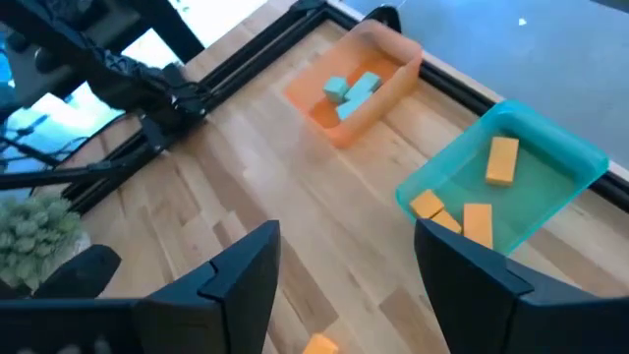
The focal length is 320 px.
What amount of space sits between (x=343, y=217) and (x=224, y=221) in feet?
0.635

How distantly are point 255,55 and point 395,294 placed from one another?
0.521 metres

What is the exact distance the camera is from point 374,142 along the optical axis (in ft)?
1.593

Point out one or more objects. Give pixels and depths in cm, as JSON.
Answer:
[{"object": "orange bin", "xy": [391, 49], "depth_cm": 51.7}, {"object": "teal bin", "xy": [580, 152], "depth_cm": 33.7}]

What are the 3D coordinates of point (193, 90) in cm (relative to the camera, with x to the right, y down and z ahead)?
(-24.9, -16.9, 62.1)

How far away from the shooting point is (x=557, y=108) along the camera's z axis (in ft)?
4.548

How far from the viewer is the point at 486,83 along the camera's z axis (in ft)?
5.067

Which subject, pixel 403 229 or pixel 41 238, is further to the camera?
pixel 41 238

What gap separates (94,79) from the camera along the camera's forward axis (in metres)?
0.469

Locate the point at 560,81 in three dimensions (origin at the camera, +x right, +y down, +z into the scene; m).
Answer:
(1.091, -0.439, 1.436)

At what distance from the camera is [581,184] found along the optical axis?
1.168 ft

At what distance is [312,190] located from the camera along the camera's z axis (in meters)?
0.481

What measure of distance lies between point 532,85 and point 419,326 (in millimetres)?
1535

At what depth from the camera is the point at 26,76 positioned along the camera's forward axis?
0.809m

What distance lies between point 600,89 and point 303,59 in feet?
4.776

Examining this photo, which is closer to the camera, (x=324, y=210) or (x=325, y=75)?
(x=324, y=210)

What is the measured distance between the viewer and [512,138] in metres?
0.411

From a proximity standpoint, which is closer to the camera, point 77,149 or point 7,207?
point 7,207
